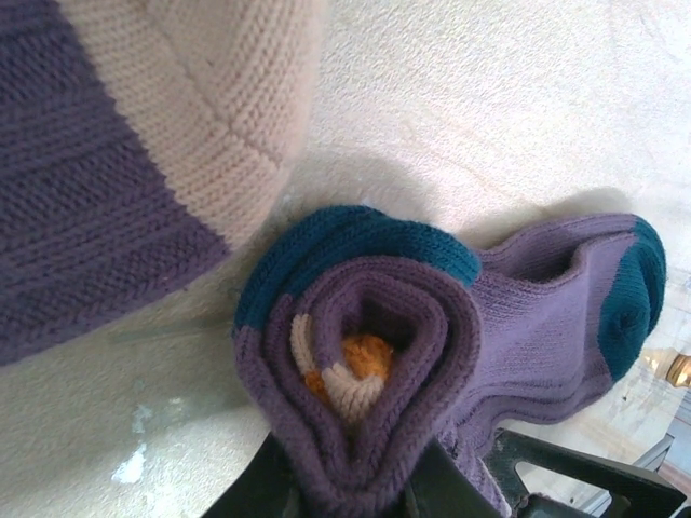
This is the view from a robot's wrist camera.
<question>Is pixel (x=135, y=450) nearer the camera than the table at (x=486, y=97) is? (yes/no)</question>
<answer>Yes.</answer>
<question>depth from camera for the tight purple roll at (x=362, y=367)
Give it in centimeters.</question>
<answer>7.8 centimeters.</answer>
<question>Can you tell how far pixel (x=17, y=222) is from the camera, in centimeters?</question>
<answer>4.9 centimeters.</answer>
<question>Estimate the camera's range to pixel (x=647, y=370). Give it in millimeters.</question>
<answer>306 millimeters.</answer>
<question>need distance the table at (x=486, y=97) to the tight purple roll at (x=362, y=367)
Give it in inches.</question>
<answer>3.0 inches.</answer>
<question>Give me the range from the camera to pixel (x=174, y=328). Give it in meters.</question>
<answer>0.081 meters.</answer>
